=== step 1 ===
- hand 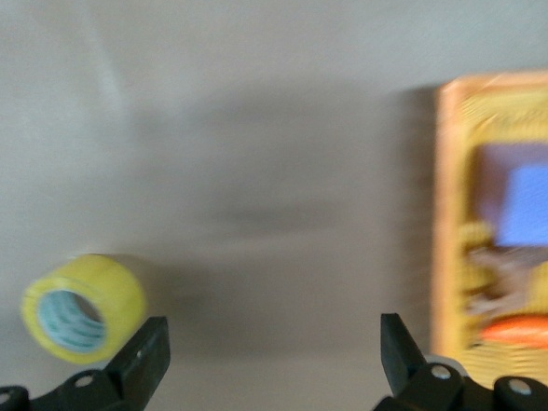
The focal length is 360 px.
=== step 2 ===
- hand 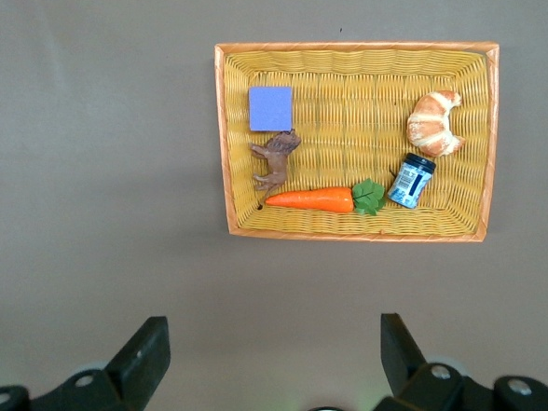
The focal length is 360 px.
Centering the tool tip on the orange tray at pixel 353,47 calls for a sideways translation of 3.4 inches right.
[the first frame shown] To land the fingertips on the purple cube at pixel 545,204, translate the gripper 7.1 inches right, 1.5 inches up and 3.3 inches forward.
